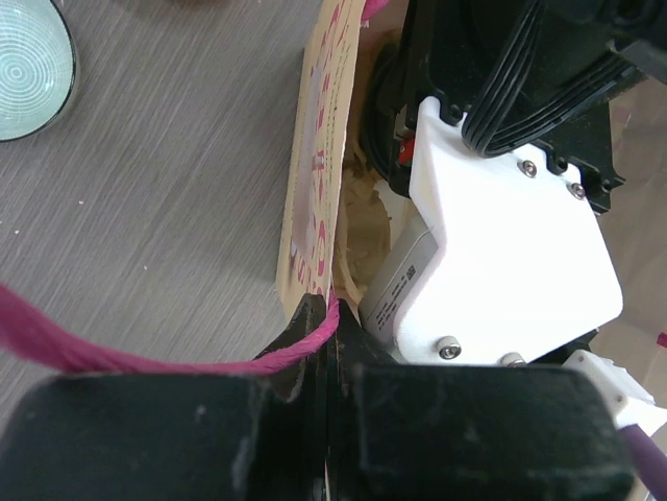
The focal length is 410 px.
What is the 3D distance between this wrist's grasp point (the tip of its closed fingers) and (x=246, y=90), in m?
0.255

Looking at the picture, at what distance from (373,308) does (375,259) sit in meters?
0.233

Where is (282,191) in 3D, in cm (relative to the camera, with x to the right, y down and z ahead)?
(-4.6, -5.4, 36.4)

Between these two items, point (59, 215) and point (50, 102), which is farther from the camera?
point (59, 215)

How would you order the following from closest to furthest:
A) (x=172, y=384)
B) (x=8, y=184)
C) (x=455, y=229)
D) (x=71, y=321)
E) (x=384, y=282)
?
(x=172, y=384) < (x=455, y=229) < (x=384, y=282) < (x=8, y=184) < (x=71, y=321)

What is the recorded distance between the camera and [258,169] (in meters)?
0.356

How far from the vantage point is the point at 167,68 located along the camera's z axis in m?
0.326

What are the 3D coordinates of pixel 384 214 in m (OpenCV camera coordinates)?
(0.043, -0.033, 0.356)

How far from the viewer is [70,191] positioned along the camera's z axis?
0.331 metres

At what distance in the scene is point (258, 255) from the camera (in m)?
0.372

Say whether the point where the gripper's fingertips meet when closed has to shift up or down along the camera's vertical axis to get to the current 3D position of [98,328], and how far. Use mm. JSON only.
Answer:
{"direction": "down", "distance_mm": 48}

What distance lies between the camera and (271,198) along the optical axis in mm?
363

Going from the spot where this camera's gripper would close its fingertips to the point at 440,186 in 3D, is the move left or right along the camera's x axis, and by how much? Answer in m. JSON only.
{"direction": "right", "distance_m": 0.027}

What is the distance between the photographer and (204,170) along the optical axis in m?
0.347

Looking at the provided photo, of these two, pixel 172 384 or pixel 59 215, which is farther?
pixel 59 215

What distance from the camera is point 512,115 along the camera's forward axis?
0.347 ft

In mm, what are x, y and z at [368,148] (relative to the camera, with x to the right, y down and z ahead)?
(21, -64, 251)

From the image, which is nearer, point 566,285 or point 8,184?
point 566,285

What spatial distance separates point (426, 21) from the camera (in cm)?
11.4

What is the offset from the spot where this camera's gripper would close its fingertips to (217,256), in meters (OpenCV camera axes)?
(-0.101, -0.015, 0.215)

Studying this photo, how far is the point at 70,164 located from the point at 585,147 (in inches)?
14.02

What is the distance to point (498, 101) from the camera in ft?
0.328

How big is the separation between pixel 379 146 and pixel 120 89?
0.731 feet

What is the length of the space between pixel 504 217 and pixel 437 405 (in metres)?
0.070

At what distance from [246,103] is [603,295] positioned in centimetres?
31.5

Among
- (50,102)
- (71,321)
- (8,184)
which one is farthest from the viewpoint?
(71,321)
